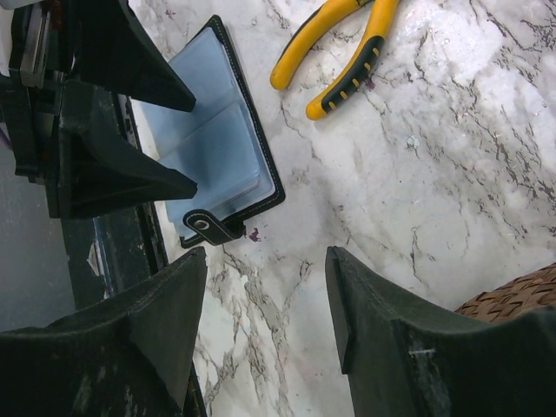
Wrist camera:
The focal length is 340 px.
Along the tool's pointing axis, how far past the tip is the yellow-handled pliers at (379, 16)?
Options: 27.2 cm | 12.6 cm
12.6 cm
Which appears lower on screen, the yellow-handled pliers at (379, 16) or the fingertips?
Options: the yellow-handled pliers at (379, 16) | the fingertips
the fingertips
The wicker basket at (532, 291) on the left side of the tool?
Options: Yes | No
No
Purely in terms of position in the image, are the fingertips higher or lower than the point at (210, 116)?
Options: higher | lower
lower
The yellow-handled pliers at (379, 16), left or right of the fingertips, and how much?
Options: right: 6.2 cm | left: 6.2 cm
right: 6.2 cm
